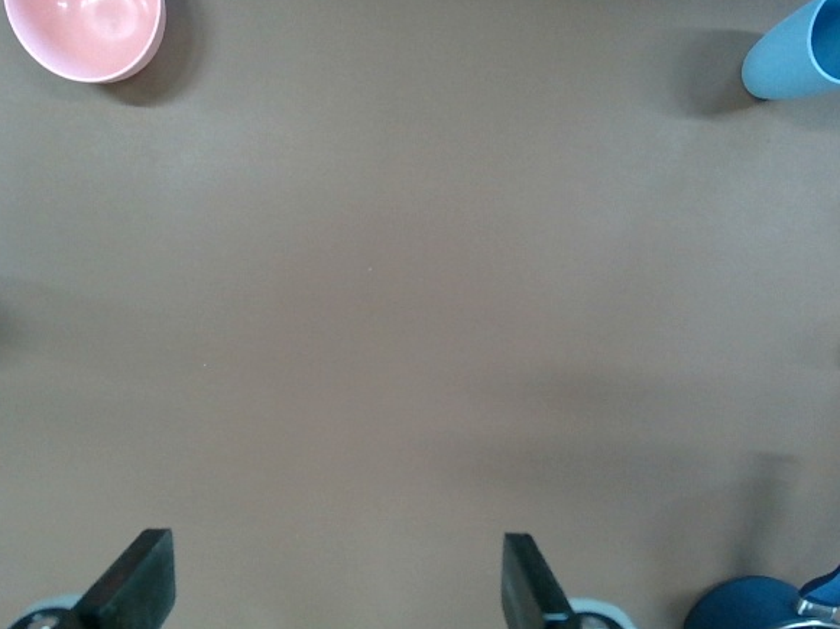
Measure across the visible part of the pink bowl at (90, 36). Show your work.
Physical size: about 12.5 cm
Edges: (18, 37), (161, 37)
Apparent size = 161 - 18 = 143 px
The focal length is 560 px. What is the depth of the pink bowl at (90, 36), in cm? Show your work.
Depth = focal length * physical size / apparent size = 560 * 12.5 / 143 = 49.0 cm
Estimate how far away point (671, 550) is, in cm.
63.0
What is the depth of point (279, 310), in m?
0.583
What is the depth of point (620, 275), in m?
0.568
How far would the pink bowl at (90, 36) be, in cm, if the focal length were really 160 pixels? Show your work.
Depth = focal length * physical size / apparent size = 160 * 12.5 / 143 = 14.0 cm
